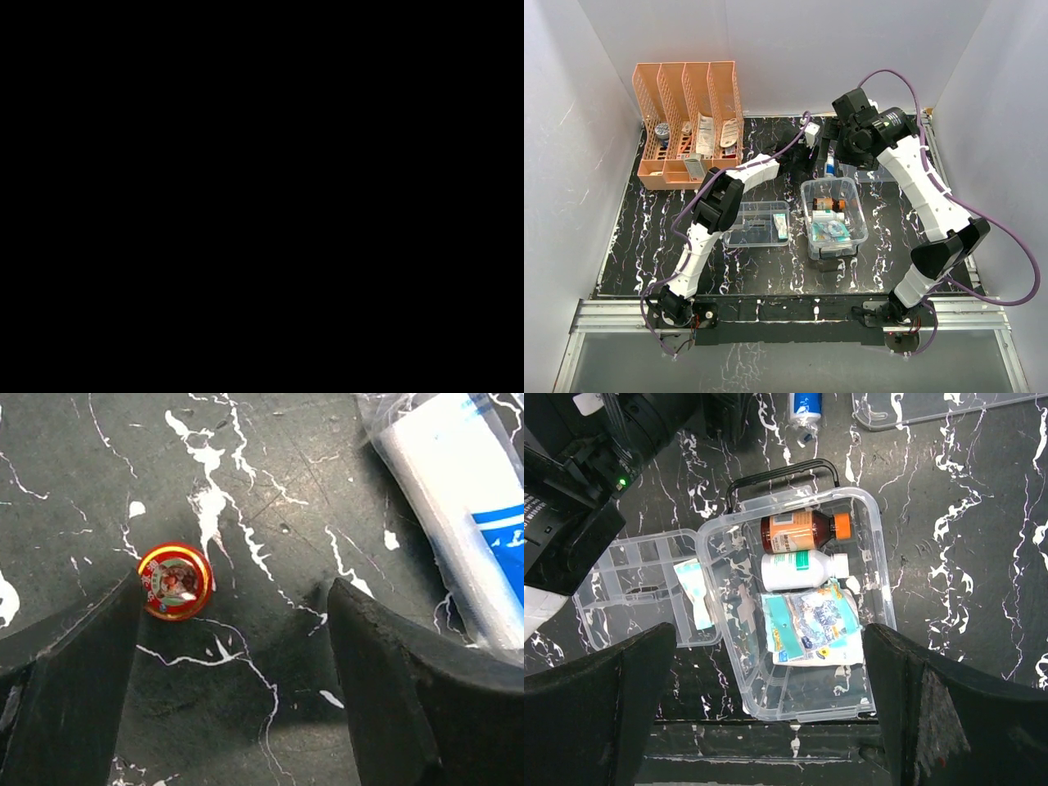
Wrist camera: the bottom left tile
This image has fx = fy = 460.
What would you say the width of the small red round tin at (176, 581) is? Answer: About 2.3 centimeters.
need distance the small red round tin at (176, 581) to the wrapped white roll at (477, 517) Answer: Just about 9.6 centimeters.
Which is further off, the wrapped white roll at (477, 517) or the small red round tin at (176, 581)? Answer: The small red round tin, it's more distant.
